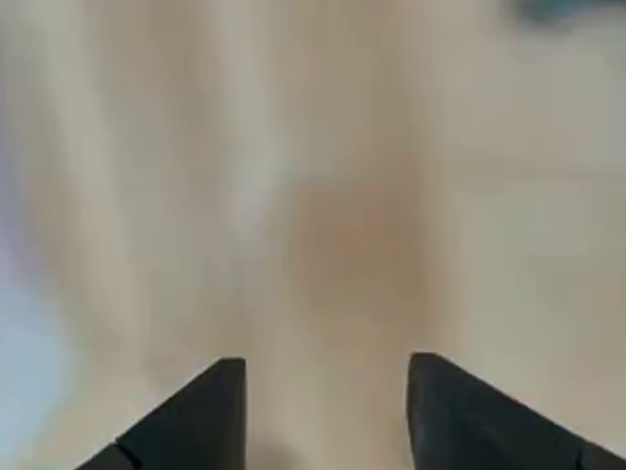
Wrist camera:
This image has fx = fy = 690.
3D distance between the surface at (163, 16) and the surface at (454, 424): 128 mm
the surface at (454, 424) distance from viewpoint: 84 mm
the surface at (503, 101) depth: 159 mm
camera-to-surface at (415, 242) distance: 167 mm
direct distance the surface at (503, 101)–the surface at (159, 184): 85 mm
